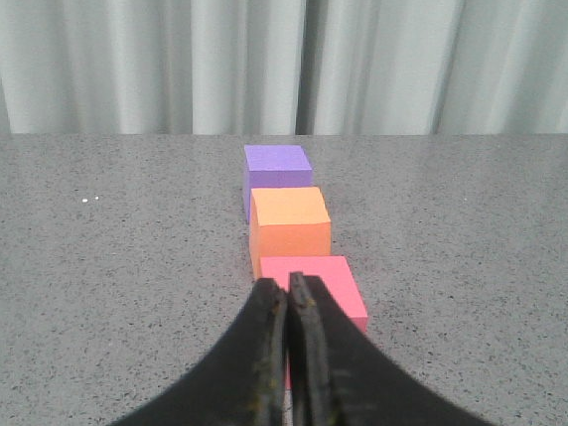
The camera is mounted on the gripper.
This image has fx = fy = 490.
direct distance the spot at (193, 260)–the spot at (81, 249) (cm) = 9.8
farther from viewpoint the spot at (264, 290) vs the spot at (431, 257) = spot at (431, 257)
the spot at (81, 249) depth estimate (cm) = 43.1
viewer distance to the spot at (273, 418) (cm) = 6.8
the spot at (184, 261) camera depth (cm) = 42.6
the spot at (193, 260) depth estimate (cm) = 42.8
